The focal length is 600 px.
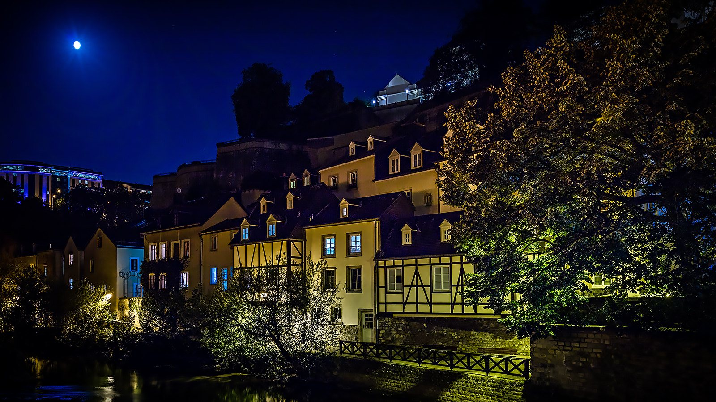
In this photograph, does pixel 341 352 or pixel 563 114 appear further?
pixel 341 352

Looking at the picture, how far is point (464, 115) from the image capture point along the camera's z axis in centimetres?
2042

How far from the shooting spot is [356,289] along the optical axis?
102ft

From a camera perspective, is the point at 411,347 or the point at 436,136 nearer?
the point at 411,347

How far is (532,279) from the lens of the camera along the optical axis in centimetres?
1816

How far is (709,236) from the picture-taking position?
16.1 meters

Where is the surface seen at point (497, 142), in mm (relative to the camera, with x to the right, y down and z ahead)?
(4299, -1809, 18391)

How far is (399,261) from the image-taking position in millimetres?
28844

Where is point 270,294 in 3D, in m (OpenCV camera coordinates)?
(-3.99, 4.26, 27.28)

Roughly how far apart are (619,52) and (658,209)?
5506 mm

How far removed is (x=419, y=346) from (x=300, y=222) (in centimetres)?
1161

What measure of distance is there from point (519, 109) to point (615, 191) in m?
3.81

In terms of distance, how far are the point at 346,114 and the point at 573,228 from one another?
55.1 metres

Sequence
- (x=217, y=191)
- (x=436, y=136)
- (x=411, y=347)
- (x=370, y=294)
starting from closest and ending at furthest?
1. (x=411, y=347)
2. (x=370, y=294)
3. (x=436, y=136)
4. (x=217, y=191)

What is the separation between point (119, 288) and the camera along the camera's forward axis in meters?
48.2

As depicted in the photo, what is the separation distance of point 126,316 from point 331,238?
16.5 m

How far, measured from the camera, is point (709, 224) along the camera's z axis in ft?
53.0

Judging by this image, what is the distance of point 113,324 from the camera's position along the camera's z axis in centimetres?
3891

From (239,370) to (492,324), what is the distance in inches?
515

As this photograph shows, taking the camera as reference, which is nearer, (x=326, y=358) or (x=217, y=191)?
(x=326, y=358)

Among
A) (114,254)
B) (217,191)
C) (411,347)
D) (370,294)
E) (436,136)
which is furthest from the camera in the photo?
(217,191)

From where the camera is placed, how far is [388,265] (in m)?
29.3

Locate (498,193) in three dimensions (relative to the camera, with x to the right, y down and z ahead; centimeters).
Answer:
(445, -25, 1891)
